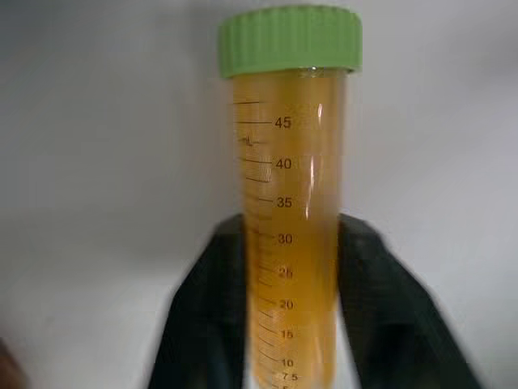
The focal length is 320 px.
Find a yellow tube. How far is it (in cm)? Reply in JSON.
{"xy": [288, 113], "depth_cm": 7.2}
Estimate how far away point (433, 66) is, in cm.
9.1
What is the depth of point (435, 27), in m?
0.088
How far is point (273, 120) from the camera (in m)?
0.073
